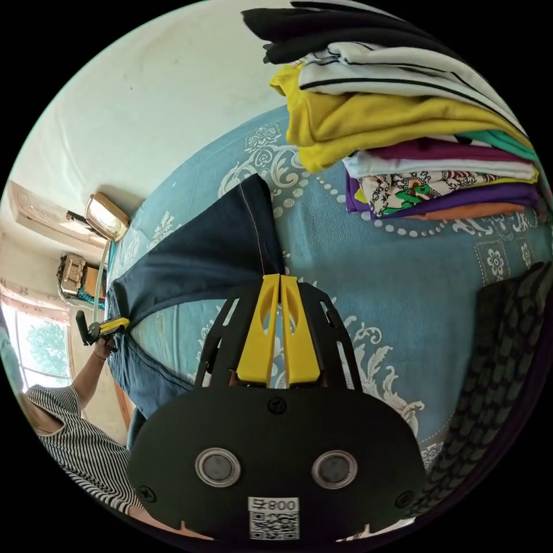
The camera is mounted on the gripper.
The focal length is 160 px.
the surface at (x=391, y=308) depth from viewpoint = 0.152 meters.
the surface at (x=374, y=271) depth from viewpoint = 0.169 meters.
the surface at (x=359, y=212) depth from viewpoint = 0.192 meters.
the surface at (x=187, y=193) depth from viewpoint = 0.412 meters.
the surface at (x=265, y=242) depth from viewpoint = 0.237 meters.
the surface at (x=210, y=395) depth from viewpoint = 0.045 meters.
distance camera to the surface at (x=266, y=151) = 0.301 meters.
